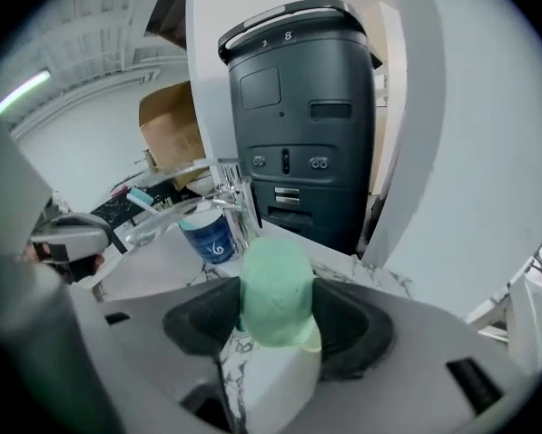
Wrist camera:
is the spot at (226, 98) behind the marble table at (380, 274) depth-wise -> Yes.
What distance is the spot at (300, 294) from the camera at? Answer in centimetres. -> 9.1 cm.
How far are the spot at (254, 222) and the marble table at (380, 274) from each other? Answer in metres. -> 0.180 m.
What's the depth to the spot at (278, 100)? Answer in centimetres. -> 34.5 cm.
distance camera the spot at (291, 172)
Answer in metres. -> 0.467 m.
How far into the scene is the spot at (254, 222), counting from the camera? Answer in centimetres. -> 16.7 cm.
